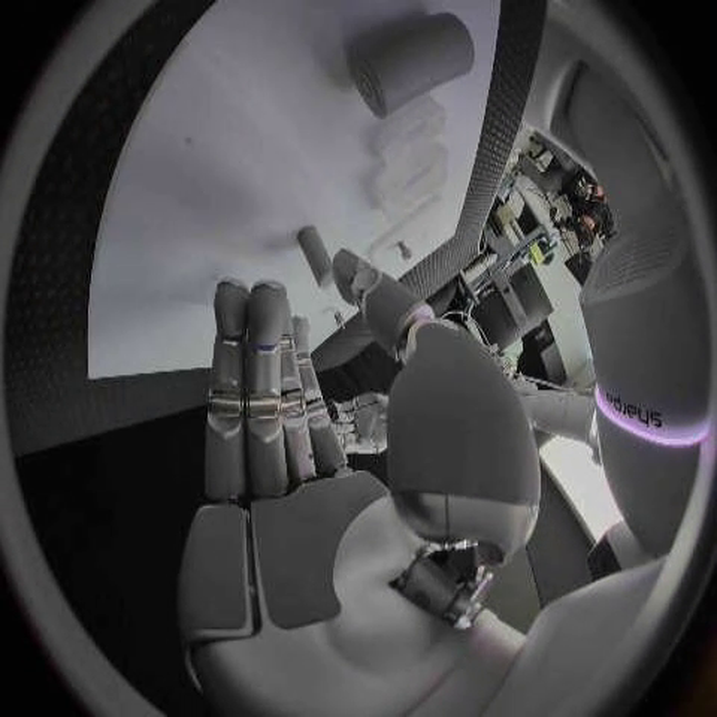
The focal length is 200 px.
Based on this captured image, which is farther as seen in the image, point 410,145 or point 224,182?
point 410,145

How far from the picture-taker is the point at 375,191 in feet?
0.505

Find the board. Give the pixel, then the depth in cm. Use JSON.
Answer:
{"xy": [226, 179], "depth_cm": 7.8}

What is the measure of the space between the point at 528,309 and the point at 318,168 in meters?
1.527

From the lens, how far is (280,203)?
4.49 inches

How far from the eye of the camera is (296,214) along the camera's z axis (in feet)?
0.429

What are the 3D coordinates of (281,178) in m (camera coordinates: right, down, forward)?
(-0.043, -0.087, 0.099)

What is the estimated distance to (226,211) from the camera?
0.092 m

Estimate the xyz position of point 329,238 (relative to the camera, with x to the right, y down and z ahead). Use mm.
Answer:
(-22, -90, 175)

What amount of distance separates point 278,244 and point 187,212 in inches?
2.98

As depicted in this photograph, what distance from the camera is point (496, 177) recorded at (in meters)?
0.222

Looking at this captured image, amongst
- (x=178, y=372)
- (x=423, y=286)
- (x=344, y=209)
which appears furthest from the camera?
(x=423, y=286)

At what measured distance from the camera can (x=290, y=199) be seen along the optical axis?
11.6cm

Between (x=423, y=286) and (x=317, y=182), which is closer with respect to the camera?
(x=317, y=182)

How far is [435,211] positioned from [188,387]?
39.9 cm

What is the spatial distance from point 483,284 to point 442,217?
4.008 ft

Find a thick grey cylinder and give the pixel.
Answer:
[411,61]

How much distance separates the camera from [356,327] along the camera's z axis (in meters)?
0.538

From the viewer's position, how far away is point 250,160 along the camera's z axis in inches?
3.09
